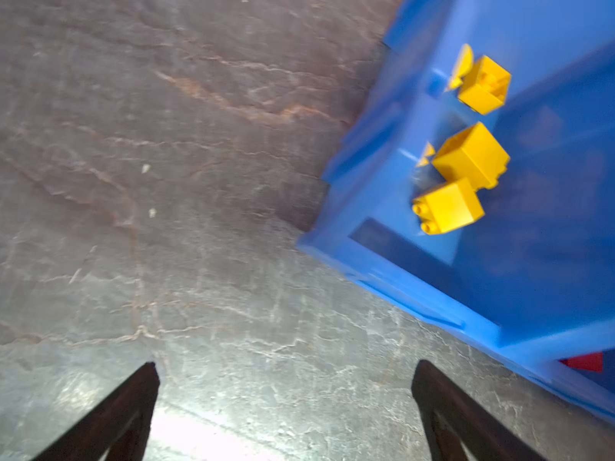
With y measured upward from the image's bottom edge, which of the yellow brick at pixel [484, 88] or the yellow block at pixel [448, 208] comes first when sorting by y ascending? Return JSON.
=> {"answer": "the yellow block"}
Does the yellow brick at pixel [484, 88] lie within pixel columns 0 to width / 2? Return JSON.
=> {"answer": "no"}
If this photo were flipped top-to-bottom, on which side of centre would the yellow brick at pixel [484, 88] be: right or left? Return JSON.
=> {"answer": "right"}
